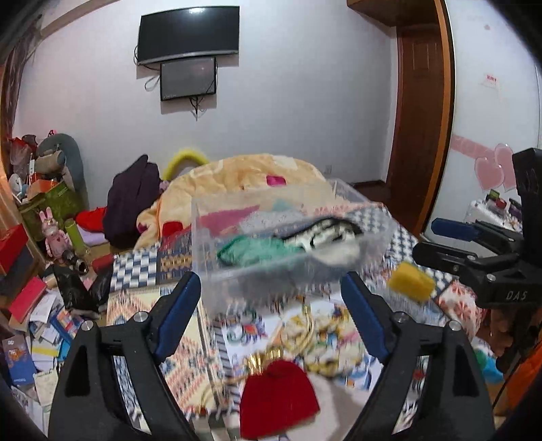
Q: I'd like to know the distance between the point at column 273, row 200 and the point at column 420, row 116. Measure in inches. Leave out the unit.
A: 85.4
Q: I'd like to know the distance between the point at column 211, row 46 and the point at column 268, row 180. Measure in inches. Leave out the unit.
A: 44.4
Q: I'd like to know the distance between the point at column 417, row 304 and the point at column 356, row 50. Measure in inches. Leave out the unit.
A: 86.7
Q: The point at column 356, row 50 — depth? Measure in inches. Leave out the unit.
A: 54.7
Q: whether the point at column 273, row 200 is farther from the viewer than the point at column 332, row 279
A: yep
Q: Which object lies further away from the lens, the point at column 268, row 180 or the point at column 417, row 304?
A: point at column 268, row 180
